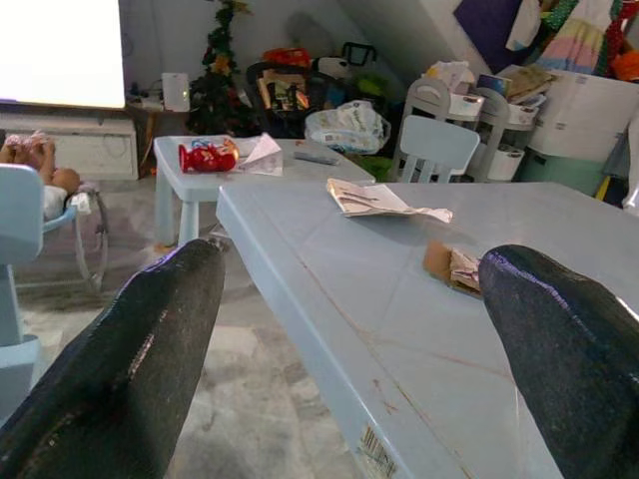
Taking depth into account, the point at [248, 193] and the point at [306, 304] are 0.22 m apart.
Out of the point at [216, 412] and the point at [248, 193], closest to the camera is the point at [248, 193].
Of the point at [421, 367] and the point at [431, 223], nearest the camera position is the point at [421, 367].
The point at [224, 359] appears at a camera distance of 1.19 m.
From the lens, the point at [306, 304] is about 0.33 m away.
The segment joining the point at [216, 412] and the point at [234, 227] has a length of 0.77 m.
